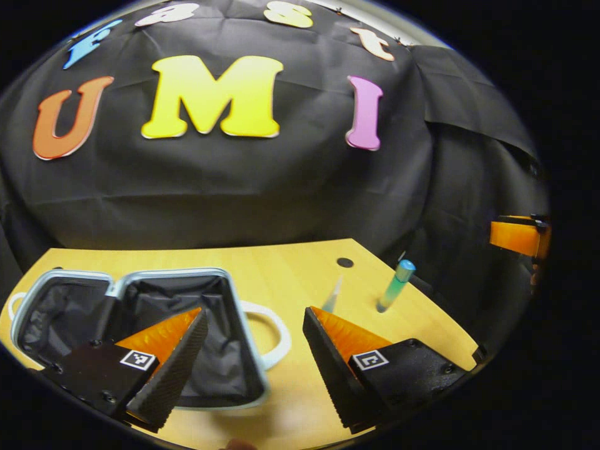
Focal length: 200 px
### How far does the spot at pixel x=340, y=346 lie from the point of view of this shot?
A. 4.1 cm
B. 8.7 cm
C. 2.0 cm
B

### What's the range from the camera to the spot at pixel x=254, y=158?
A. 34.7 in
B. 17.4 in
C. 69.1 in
B

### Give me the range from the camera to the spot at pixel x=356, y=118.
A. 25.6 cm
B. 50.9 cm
B

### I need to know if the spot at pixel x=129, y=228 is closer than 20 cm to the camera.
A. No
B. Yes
A

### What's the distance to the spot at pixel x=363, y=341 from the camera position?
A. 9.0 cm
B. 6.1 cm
A

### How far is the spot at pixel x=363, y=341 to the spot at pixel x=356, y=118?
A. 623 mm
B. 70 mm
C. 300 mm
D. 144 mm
A

